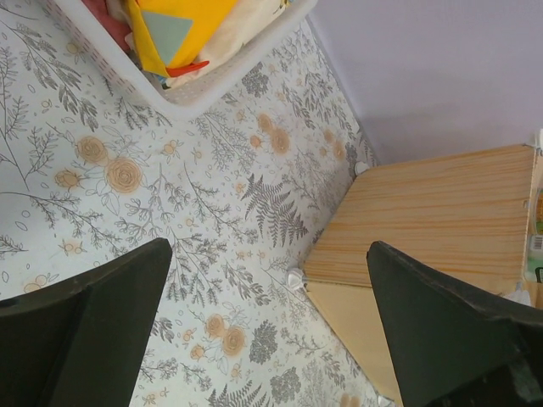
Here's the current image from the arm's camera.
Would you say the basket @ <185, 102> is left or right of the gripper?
left
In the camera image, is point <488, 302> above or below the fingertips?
below
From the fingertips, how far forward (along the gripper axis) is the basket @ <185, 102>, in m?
about 0.197 meters
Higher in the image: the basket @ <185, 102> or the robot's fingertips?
the basket @ <185, 102>
